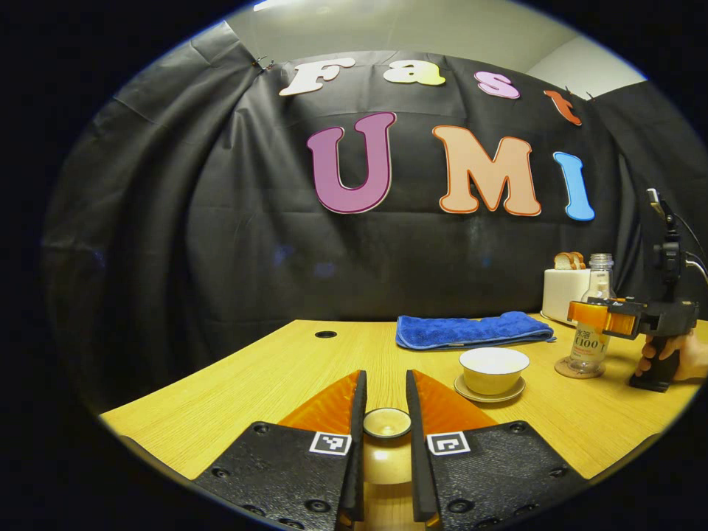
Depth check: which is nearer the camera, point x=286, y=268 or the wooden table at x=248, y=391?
wooden table at x=248, y=391

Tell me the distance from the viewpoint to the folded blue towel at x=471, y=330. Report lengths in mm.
391

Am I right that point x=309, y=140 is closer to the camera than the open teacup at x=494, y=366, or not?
No.

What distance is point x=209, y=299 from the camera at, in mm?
604

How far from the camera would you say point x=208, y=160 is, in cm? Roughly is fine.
59

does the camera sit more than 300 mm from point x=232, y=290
Yes.

